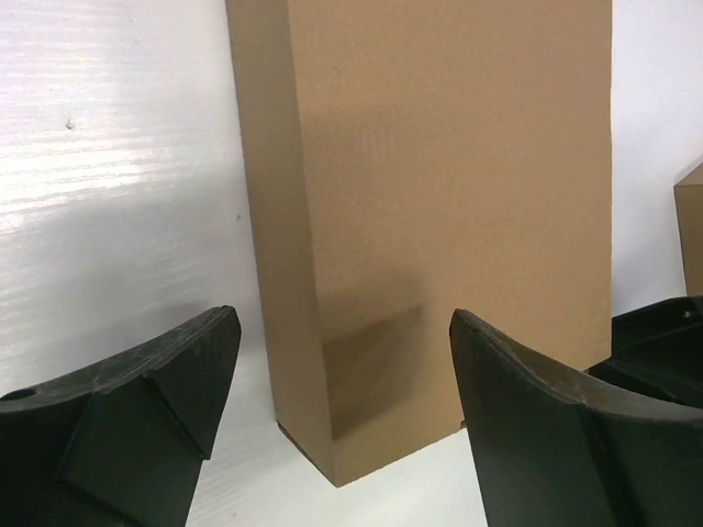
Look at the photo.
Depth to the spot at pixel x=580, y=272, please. 8.8 inches
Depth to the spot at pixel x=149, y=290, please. 6.8 inches
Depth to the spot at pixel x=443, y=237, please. 6.8 inches
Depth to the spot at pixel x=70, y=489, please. 2.6 inches
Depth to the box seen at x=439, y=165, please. 6.6 inches
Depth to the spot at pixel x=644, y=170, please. 14.5 inches
